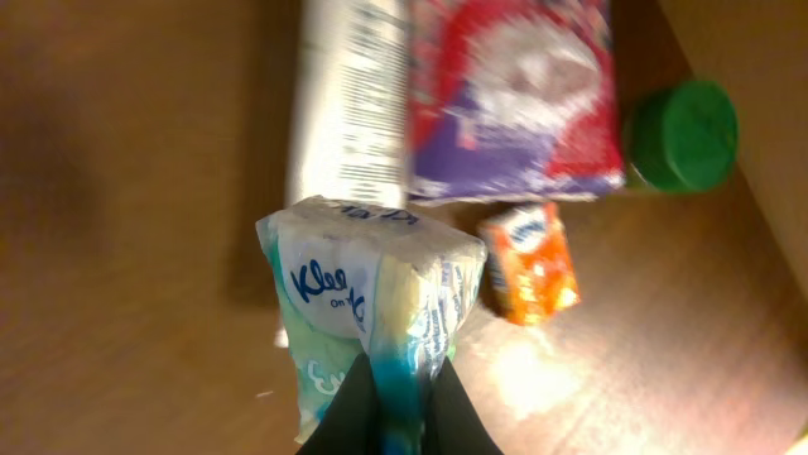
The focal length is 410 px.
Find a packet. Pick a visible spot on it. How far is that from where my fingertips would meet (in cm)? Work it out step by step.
Where the fingertips would meet: pixel (399, 376), depth ~ 9.5 cm
Packet: pixel (534, 283), depth ~ 27.6 cm
Forward = object depth - fingertip depth = 27.6 - 9.5 = 18.1 cm
Right of the fingertips ~ 9.1 cm
Down from the fingertips ~ 0.4 cm
Total distance = sqrt(forward**2 + right**2 + down**2) = sqrt(18.1**2 + 9.1**2 + 0.4**2) = 20.3 cm
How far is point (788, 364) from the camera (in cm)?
42.6
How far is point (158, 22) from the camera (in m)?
0.216
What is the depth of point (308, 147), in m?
0.207
